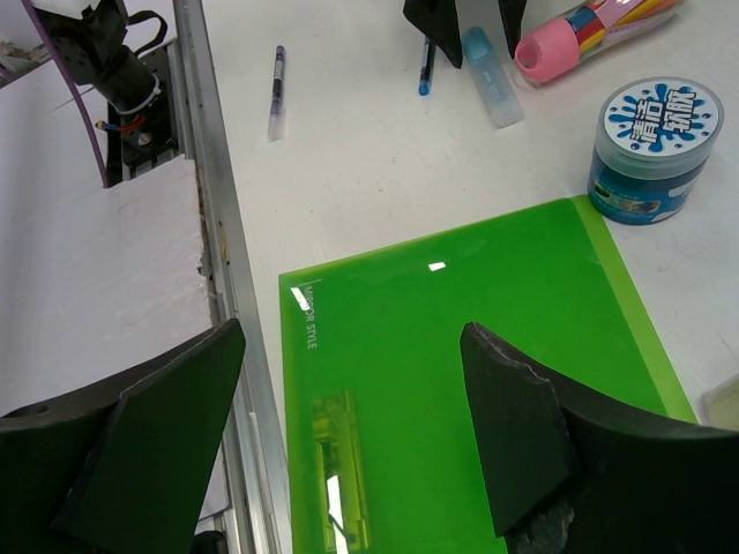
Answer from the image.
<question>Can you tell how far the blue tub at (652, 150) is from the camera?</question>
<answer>The depth is 10.0 in.</answer>
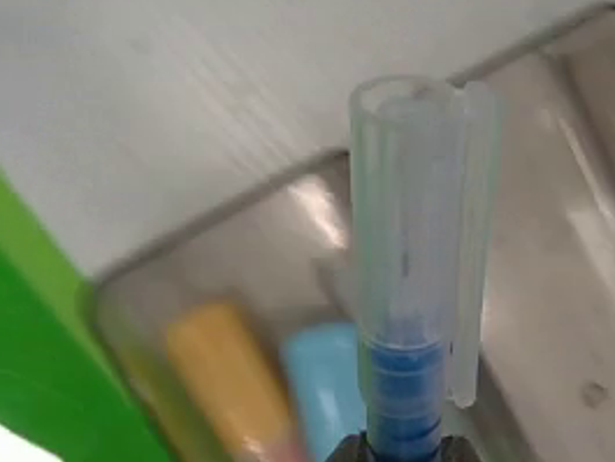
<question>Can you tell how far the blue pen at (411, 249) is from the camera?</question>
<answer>The depth is 4.2 in.</answer>
